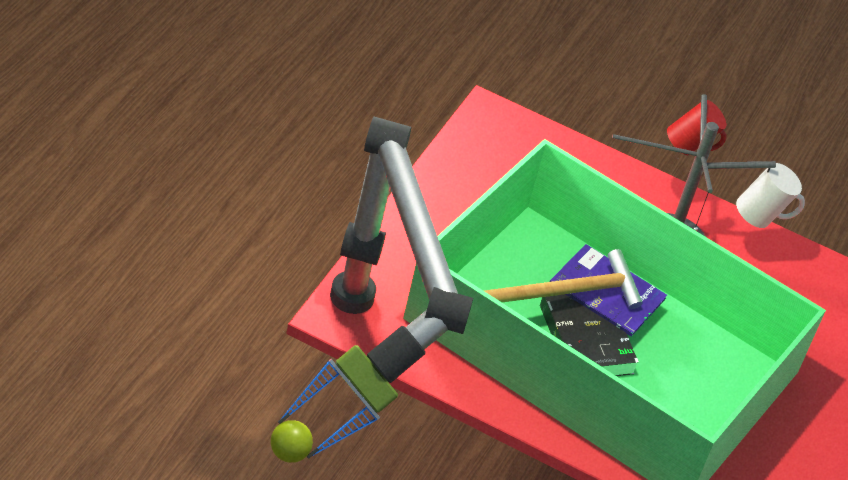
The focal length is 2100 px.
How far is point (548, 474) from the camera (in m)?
4.38
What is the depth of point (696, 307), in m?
3.84
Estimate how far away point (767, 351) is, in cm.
379.3
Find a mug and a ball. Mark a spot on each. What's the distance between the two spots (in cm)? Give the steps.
Mug: pixel (771, 197), depth ≈ 382.2 cm
Ball: pixel (291, 441), depth ≈ 328.4 cm
Offset across the image ≈ 92.6 cm
Depth offset = 382.2 − 328.4 = 53.8 cm
Straight-line distance = √(offset across the image² + depth offset²) = √(92.6² + 53.8²) = 107.1 cm
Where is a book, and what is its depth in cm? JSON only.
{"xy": [610, 297], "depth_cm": 377.6}
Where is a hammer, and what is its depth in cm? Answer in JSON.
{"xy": [578, 285], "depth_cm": 372.2}
